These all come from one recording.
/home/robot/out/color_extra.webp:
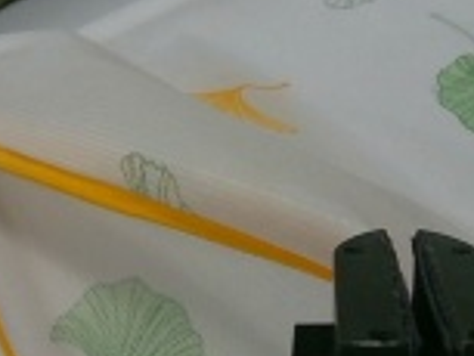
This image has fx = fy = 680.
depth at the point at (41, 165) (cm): 20.9
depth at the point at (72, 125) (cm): 20.9
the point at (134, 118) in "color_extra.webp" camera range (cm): 20.8
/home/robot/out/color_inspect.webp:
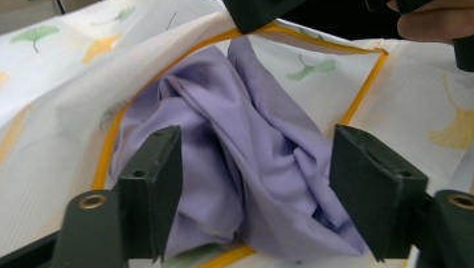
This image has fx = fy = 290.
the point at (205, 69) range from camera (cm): 13.4
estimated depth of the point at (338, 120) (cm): 25.9
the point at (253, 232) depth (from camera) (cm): 16.0
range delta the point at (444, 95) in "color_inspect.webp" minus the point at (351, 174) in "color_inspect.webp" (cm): 19.5
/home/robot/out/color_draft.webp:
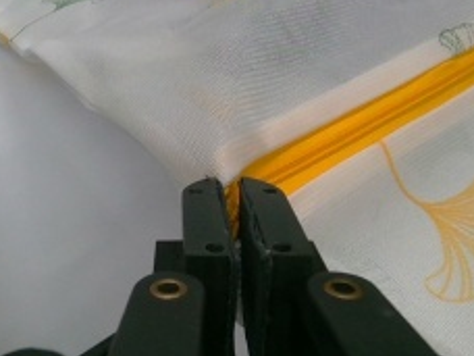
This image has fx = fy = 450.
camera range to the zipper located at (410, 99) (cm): 17.4
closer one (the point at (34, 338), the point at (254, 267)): point at (254, 267)
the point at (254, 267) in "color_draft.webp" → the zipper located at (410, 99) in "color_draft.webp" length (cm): 11.9
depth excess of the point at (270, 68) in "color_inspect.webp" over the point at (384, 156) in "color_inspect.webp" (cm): 24.4
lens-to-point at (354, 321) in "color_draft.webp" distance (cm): 6.3
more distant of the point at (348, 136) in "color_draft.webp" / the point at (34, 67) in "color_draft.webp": point at (34, 67) in "color_draft.webp"
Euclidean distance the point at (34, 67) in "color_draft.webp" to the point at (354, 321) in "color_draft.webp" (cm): 23.6
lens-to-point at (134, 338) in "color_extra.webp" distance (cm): 18.1
